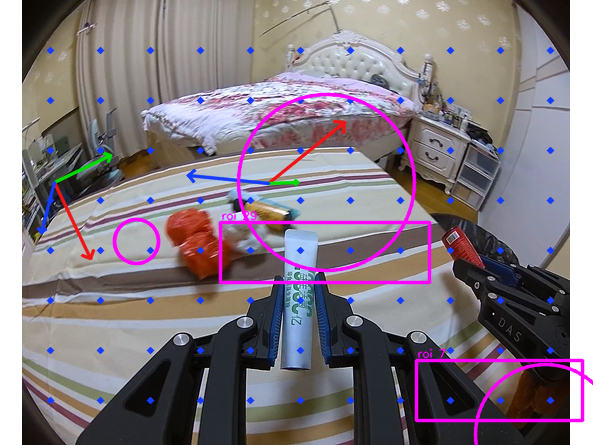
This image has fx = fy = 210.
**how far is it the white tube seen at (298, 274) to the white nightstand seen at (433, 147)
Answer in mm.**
1819 mm.

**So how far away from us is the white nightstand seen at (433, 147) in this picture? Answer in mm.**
1380 mm.

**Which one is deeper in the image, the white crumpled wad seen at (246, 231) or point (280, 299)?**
The white crumpled wad seen at (246, 231).

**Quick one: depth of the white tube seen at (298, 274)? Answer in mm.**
122 mm.

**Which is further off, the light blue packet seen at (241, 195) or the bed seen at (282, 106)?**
The bed.

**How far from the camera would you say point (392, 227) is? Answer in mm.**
231 mm.

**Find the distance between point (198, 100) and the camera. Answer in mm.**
967 mm.

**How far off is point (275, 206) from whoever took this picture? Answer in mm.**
222 mm.

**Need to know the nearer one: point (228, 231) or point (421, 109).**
Point (228, 231).

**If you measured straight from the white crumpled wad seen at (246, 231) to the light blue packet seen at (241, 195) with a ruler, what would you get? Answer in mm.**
82 mm.

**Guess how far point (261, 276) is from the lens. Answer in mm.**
182 mm.

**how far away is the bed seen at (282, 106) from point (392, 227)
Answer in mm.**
658 mm.

